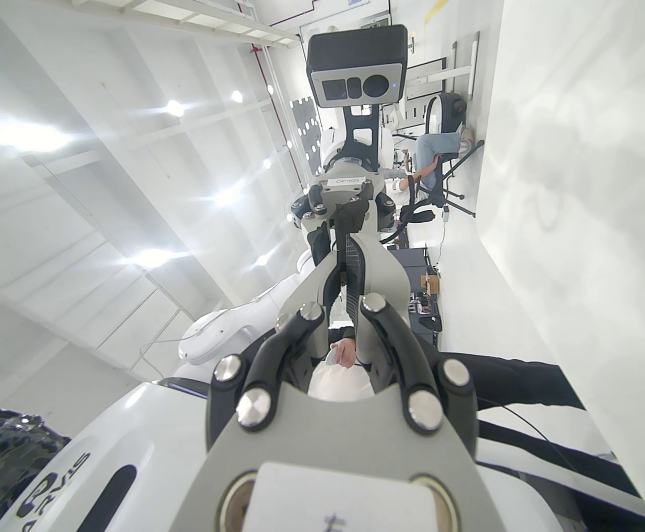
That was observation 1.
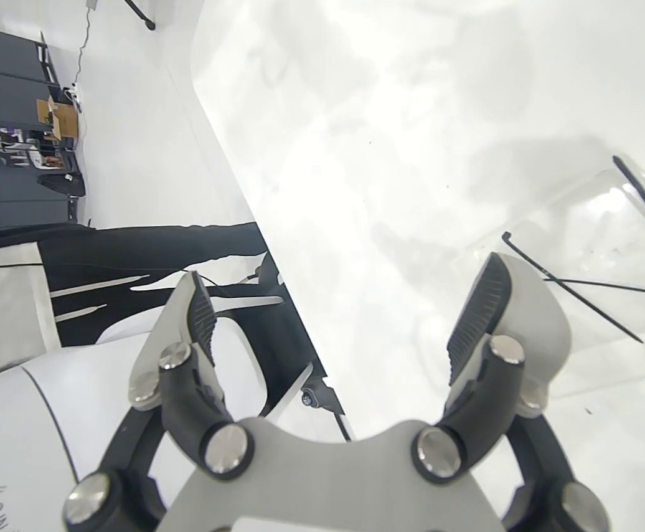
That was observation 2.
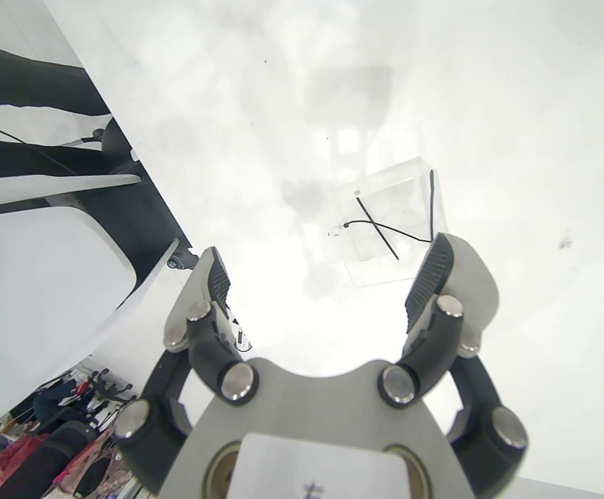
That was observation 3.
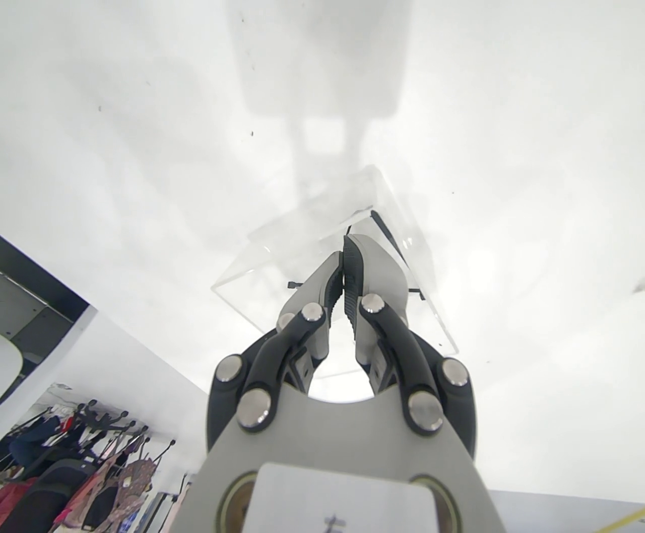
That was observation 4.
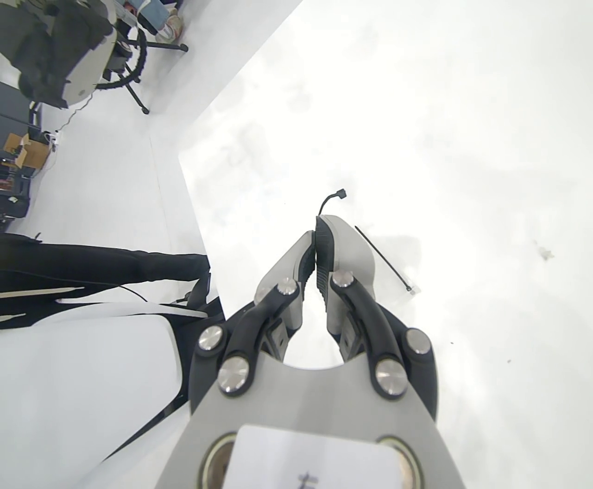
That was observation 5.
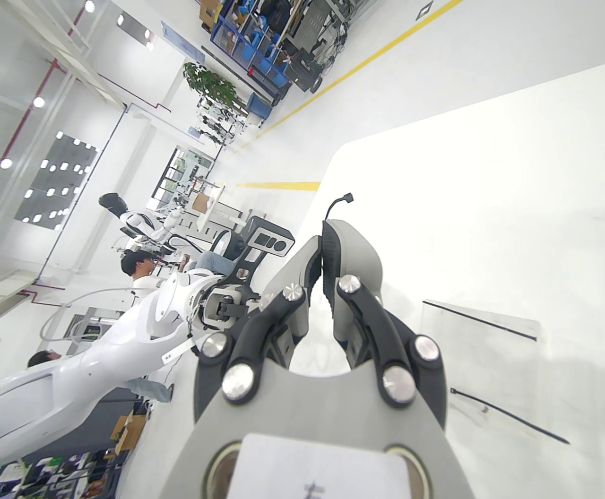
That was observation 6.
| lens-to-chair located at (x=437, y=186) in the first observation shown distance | 215 cm |
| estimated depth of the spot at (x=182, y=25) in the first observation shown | 333 cm |
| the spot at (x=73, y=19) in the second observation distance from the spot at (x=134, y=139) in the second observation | 171 cm |
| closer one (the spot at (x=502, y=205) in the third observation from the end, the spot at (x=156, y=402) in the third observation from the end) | The spot at (x=502, y=205) in the third observation from the end |
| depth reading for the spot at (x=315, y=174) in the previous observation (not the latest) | 31 cm |
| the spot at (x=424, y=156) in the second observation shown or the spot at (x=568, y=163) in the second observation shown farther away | The spot at (x=424, y=156) in the second observation shown |
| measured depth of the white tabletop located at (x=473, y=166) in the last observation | 30 cm |
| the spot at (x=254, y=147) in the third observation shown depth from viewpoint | 21 cm |
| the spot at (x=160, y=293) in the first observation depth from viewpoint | 304 cm |
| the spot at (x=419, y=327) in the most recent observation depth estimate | 26 cm |
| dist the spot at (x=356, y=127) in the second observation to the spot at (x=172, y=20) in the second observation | 217 cm |
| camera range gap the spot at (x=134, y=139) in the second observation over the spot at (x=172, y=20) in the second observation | 75 cm |
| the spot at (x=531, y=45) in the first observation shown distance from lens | 23 cm |
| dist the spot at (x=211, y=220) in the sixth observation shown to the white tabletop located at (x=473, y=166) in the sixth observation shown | 318 cm |
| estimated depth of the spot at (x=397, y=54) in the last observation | 191 cm |
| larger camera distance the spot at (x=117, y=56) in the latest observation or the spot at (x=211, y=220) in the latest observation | The spot at (x=117, y=56) in the latest observation |
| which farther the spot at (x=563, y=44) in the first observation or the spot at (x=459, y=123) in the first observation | The spot at (x=459, y=123) in the first observation |
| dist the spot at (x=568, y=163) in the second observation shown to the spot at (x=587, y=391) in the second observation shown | 14 cm |
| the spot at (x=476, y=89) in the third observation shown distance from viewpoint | 15 cm |
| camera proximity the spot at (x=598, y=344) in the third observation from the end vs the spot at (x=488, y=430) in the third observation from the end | The spot at (x=598, y=344) in the third observation from the end |
